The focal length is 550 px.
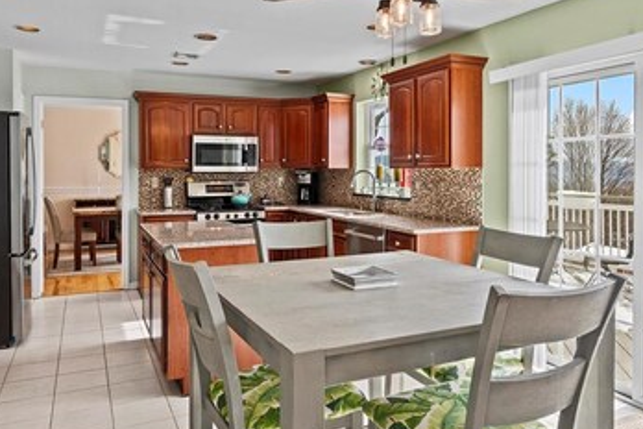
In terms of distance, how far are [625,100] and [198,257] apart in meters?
2.69

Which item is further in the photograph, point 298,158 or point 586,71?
point 298,158

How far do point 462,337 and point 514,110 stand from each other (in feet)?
8.74

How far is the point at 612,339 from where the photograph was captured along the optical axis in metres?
1.81

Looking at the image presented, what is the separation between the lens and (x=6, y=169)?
3880 millimetres

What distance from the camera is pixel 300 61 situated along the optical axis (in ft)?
17.8

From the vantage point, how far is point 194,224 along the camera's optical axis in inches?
169

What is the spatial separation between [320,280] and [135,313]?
3397 millimetres

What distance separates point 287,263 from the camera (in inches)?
100

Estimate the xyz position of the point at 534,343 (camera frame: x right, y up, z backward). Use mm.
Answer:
(530, -315, -1416)

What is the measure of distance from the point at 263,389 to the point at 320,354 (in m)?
0.57

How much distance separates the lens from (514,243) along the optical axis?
8.31 ft

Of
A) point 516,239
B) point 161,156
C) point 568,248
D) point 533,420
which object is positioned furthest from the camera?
point 161,156

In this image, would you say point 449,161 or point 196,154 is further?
point 196,154

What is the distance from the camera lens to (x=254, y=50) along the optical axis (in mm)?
4898

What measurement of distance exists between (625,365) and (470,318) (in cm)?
235

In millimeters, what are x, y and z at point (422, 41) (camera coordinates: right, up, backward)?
(857, 1479, -4611)

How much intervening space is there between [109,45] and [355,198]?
2973 mm

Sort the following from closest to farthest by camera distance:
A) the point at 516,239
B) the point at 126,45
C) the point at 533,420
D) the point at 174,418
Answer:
1. the point at 533,420
2. the point at 516,239
3. the point at 174,418
4. the point at 126,45

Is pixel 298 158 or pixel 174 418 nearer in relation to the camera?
pixel 174 418

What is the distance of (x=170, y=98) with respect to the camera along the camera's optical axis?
231 inches

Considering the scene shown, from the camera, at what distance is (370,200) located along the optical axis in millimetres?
5917

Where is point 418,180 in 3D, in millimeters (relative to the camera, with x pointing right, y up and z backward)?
(894, 327, -5109)
